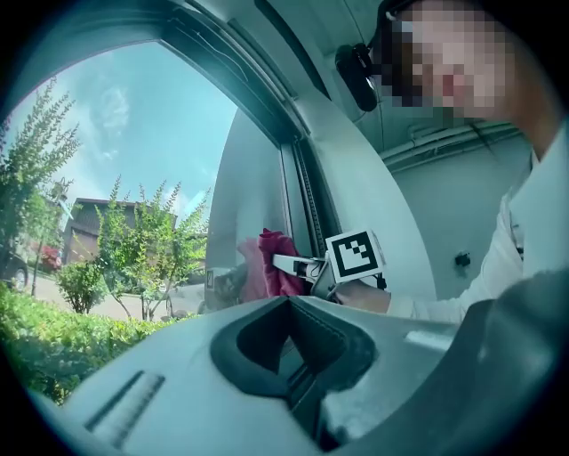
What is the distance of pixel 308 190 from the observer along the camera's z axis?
1.440 ft

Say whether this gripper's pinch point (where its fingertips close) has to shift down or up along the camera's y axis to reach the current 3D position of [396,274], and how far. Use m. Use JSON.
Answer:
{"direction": "down", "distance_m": 0.071}

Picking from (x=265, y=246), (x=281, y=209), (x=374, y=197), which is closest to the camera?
(x=265, y=246)

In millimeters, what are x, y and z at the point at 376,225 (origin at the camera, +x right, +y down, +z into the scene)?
(269, -7, 352)

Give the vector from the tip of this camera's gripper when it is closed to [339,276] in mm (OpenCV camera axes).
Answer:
(64, 11, 57)

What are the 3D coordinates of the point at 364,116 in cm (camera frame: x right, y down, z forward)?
(93.5, -133.4, 118.4)

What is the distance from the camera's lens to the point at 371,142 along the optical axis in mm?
1567

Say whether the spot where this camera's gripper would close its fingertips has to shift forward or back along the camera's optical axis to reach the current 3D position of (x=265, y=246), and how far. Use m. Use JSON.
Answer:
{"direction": "forward", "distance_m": 0.156}

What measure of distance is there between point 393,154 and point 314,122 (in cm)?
151.7

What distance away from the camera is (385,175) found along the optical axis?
365mm

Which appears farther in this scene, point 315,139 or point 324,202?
point 315,139

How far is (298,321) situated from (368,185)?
1.491ft

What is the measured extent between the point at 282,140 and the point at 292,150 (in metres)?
0.09

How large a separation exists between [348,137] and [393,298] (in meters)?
0.61

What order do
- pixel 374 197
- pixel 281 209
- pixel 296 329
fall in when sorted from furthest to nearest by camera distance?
pixel 281 209 > pixel 374 197 > pixel 296 329

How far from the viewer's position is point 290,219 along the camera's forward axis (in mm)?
437

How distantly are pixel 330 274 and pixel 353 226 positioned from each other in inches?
10.52

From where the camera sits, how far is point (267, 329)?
7.6cm

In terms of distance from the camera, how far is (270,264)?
26.7 cm

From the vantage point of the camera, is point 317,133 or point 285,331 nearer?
point 285,331

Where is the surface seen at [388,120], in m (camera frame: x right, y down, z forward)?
(1.371, -1.427, 1.223)

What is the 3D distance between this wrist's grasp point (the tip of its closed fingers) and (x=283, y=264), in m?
0.14

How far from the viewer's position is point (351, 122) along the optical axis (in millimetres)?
488

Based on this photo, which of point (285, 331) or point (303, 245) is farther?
point (303, 245)

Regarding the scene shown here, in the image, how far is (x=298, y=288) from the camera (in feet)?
0.77

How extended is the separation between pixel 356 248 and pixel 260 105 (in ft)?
1.84

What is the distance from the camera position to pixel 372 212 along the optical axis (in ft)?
1.21
